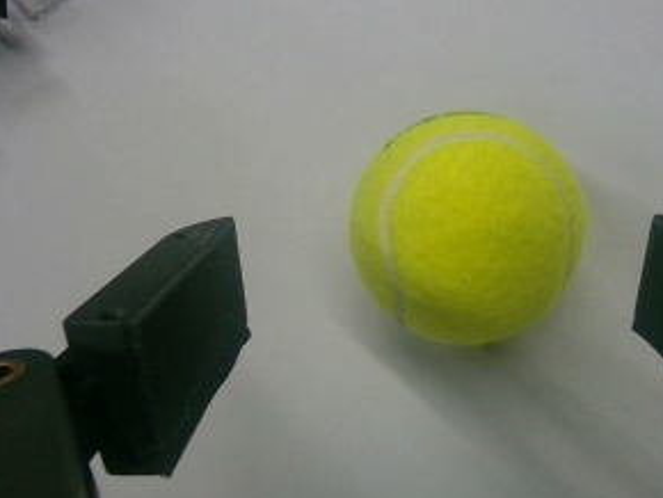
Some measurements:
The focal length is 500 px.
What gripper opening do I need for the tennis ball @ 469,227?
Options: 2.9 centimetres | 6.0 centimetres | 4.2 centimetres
6.0 centimetres
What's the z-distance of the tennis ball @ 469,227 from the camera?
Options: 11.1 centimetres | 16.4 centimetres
11.1 centimetres
